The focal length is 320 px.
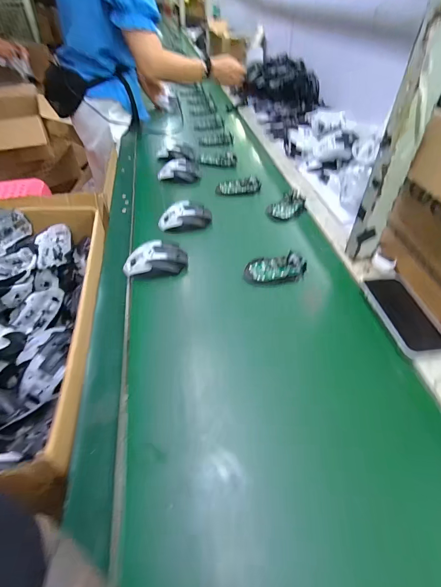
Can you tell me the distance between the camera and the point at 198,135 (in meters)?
1.108

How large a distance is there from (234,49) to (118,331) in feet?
6.080

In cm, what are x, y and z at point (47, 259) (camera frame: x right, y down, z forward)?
(-33.5, -6.5, 62.7)

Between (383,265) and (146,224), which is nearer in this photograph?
(383,265)

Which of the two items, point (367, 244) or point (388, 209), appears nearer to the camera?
point (388, 209)

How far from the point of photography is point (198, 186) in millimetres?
862

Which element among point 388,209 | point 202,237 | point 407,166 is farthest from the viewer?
point 202,237

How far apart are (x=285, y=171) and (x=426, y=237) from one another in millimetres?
518

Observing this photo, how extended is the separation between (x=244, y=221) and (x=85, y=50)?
0.788m

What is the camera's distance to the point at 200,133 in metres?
1.123

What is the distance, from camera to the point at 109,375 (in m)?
0.440

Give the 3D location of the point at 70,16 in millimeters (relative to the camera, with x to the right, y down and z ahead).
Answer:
(-464, -858, 1002)

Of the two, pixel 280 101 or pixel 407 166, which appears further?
pixel 280 101

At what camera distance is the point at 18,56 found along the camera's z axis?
209.2 centimetres

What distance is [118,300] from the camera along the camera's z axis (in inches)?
21.32

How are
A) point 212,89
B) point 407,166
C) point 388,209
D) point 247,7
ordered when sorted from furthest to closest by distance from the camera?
point 247,7, point 212,89, point 388,209, point 407,166

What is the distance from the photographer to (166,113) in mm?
1286

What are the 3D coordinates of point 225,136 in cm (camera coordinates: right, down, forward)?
(1.7, -51.9, 107.2)

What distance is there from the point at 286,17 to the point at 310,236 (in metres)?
1.782

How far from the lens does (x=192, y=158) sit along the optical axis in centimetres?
94.3

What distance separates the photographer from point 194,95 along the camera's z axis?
1476 millimetres

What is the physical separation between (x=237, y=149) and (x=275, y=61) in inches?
27.98

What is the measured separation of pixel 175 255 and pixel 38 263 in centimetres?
26.1
